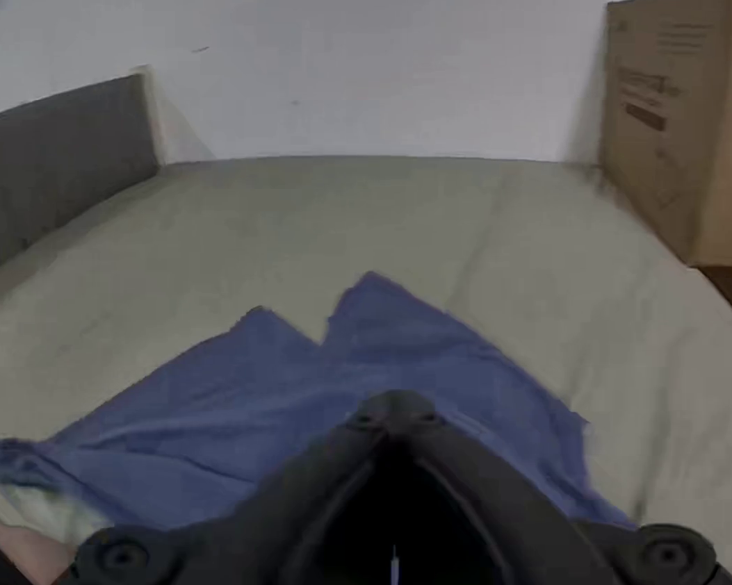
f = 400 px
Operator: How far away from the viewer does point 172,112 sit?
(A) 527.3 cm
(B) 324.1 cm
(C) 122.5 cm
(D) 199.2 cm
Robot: (C) 122.5 cm
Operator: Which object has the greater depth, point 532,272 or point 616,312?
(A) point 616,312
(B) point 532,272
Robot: (B) point 532,272
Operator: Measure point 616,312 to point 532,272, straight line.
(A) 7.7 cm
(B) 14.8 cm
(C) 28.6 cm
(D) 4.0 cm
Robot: (B) 14.8 cm
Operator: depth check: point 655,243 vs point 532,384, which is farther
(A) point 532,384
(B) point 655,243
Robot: (B) point 655,243
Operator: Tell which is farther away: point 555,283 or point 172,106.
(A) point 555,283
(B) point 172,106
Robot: (B) point 172,106
